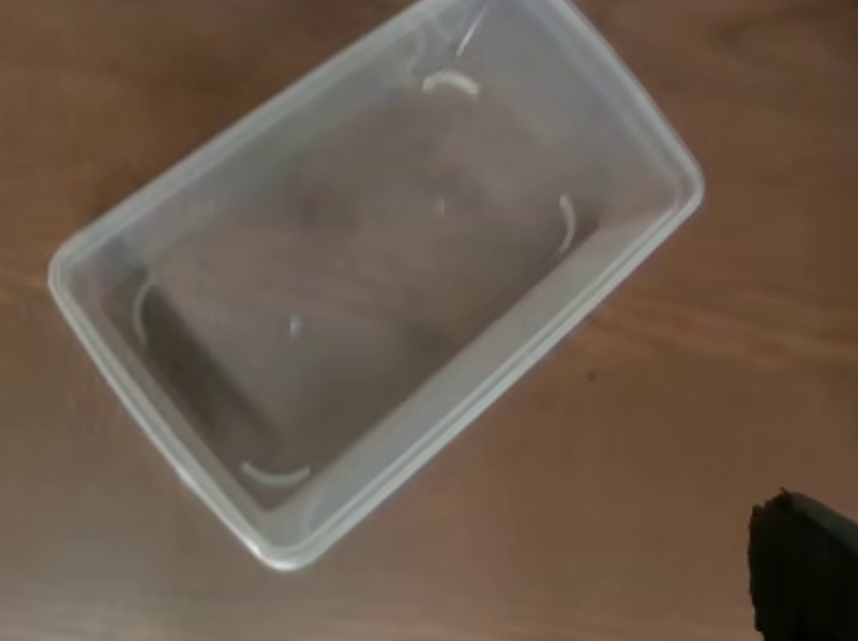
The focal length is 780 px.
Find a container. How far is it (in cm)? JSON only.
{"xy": [323, 291], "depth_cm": 48.1}
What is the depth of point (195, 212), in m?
0.469
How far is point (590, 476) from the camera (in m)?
0.492
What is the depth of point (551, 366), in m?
0.502
